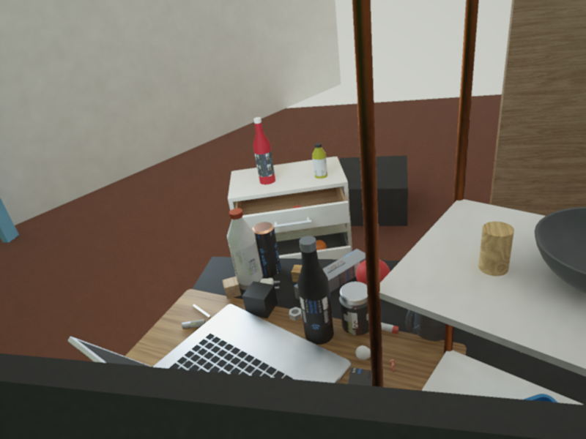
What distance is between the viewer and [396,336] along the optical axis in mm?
882

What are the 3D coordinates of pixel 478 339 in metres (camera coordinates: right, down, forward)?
(0.357, 0.232, 0.848)

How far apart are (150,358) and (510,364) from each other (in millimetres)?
695

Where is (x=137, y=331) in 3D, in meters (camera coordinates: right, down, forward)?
(-0.769, 0.552, 2.182)

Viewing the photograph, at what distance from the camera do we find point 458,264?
0.533 meters

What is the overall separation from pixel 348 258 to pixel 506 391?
0.445 meters

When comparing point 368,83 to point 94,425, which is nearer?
point 94,425

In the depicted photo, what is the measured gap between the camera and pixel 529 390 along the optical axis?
731 millimetres

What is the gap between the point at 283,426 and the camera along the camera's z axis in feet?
0.746

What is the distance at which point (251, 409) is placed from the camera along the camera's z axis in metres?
0.226

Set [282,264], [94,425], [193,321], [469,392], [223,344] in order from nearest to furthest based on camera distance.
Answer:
[94,425] < [469,392] < [223,344] < [193,321] < [282,264]

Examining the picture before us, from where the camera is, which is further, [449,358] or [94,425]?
[449,358]

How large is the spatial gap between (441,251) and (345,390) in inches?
14.68

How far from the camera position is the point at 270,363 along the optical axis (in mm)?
846

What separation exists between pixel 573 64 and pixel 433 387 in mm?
1611

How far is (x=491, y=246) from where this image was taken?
49.0 centimetres

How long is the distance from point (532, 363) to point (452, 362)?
0.459ft

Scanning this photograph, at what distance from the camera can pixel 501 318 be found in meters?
0.448

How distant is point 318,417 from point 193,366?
70.3 cm

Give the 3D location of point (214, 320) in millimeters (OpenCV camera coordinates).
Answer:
(-172, 222, 973)

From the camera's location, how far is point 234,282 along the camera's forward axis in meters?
1.047

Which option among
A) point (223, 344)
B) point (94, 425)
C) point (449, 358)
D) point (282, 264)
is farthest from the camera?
point (282, 264)

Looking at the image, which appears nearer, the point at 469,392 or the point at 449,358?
the point at 469,392
